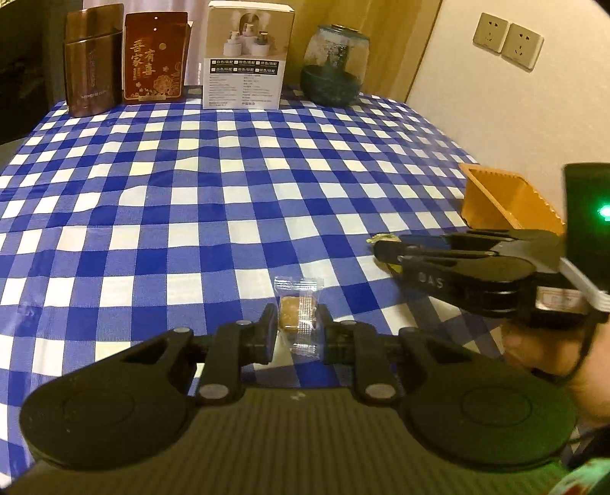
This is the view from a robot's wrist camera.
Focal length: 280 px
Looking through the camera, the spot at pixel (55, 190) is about 23.2 centimetres away.
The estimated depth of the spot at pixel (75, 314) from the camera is 15.9 centimetres.
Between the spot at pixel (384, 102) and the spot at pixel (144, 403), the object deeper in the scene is the spot at pixel (384, 102).
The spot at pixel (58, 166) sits 25.9 centimetres from the camera.
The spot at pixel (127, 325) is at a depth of 16.8 centimetres.
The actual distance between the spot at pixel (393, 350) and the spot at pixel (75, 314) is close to 21.1 centimetres.
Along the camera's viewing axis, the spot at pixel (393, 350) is 8.8 centimetres out.
